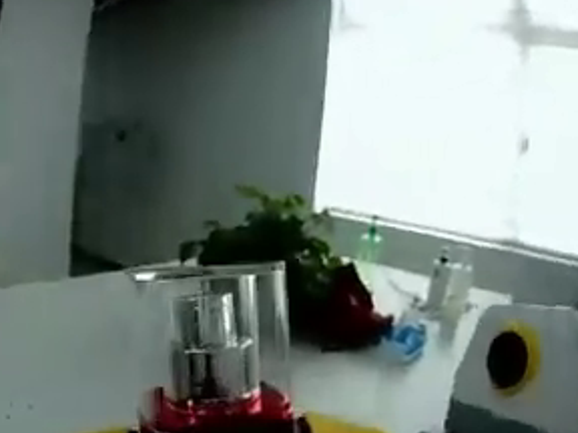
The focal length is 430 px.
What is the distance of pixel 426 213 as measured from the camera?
2.303 meters

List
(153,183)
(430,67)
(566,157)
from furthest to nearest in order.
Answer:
(153,183) → (430,67) → (566,157)

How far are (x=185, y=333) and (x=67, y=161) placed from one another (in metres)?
3.117

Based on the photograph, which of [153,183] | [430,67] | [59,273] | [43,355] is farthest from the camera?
[153,183]

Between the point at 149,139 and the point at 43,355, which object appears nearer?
the point at 43,355

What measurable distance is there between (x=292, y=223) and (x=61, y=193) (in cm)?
238.4

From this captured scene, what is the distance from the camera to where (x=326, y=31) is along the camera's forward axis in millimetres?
2483

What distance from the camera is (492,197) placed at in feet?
6.931

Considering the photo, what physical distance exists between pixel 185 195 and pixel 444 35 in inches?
81.98

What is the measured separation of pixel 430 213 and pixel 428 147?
0.363 m

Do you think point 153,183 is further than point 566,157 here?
Yes

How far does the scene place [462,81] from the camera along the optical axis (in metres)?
2.139

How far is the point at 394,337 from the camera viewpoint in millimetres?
970

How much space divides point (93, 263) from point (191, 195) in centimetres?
124.8

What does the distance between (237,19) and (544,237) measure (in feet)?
7.883

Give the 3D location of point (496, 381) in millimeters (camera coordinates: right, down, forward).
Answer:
(90, 67, 154)

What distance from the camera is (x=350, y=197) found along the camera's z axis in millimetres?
2520

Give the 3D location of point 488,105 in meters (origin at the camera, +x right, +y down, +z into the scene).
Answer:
(1.104, -0.593, 2.079)

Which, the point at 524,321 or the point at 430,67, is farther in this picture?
the point at 430,67

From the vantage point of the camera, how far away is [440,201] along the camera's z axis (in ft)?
7.407

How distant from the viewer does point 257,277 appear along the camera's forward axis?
96 millimetres

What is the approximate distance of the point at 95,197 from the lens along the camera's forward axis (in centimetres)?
350.5

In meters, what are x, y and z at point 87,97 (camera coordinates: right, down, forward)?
(-1.856, -1.147, 3.563)
